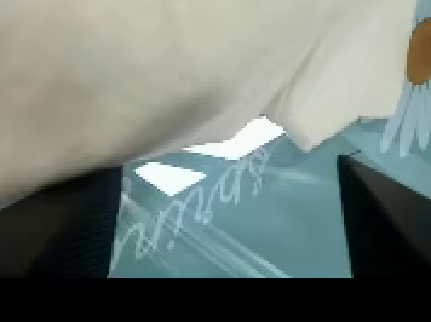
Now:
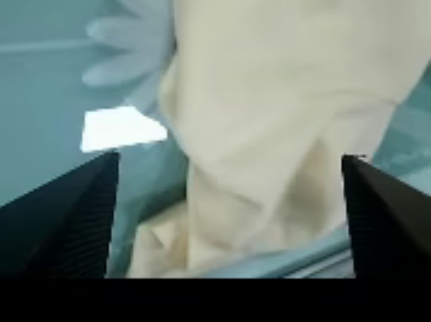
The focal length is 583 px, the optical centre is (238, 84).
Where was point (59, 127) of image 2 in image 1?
out of view
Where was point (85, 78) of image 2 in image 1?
out of view
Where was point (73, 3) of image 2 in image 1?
out of view
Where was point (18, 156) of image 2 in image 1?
out of view
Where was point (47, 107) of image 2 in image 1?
out of view
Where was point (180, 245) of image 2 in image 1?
out of view
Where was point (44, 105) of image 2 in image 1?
out of view
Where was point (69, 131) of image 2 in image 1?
out of view
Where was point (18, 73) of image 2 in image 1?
out of view
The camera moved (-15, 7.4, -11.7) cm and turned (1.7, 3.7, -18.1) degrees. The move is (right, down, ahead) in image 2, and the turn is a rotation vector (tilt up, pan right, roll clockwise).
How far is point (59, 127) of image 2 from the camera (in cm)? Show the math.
Same point in image 1: out of view, so can't triangulate
Depth by eye ≈ 23.1 cm
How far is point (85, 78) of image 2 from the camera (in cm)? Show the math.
Same point in image 1: out of view, so can't triangulate
Depth by eye ≈ 22.9 cm
